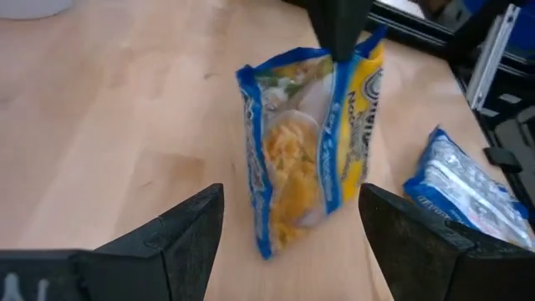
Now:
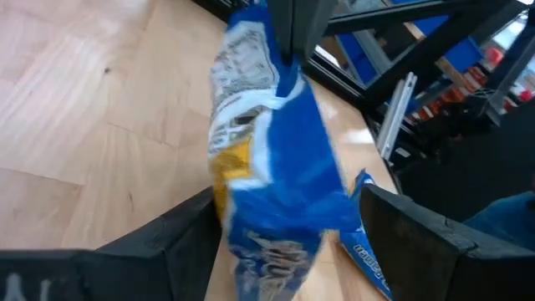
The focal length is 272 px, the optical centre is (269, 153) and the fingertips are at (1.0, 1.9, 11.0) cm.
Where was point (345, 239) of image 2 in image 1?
[409, 191]
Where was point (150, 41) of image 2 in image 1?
[232, 43]
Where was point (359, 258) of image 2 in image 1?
[424, 207]
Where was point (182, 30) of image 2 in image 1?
[257, 25]
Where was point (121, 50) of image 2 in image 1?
[213, 57]
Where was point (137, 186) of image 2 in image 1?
[236, 157]
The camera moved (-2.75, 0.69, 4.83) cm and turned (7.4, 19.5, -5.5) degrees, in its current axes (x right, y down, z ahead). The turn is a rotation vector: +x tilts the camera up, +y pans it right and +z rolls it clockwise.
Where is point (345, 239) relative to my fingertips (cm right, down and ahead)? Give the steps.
In image 1: (409, 191)
Lens distortion: small
Without the rotation = (409, 191) rotated by (-7.4, -19.5, 5.5) degrees = (303, 230)
Shift in x = 303 - 345 = -42 px
Pixels from centre = 303 - 269 = 34 px
Depth = (focal length × move right - pixels from centre × move ahead) / shift = (272 × (-2.75) - 34 × 4.83) / (-42) = (-748 - 164.22) / (-42) = -912.22 / (-42) = 21.7 cm
Right of the camera = (x - centre x) × depth / focal length = (345 - 269) × 21.7 / 272 = 6.1 cm
Down from the camera = (y - centre y) × depth / focal length = (239 - 153) × 21.7 / 272 = 6.9 cm
Offset = (right, down, depth) - fingertips = (6.1, 6.9, 21.7) - (1.0, 1.9, 11.0) = (5.1, 5.0, 10.7) cm
If I closed now, would that point be between the fingertips? no
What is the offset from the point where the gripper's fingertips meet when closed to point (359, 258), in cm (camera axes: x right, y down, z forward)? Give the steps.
In image 1: (424, 207)
Lens distortion: small
Without the rotation = (424, 207) rotated by (-7.4, -19.5, 5.5) degrees = (314, 246)
Shift in x = 314 - 359 = -45 px
Pixels from centre = 314 - 269 = 45 px
Depth = (focal length × move right - pixels from centre × move ahead) / shift = (272 × (-2.75) - 45 × 4.83) / (-45) = (-748 - 217.35) / (-45) = -965.35 / (-45) = 21.5 cm
Right of the camera ≈ 7.2 cm
Down from the camera ≈ 8.4 cm
Offset = (right, down, depth) - fingertips = (7.2, 8.4, 21.5) - (1.0, 1.9, 11.0) = (6.2, 6.5, 10.5) cm
If I closed now, would that point be between the fingertips? no
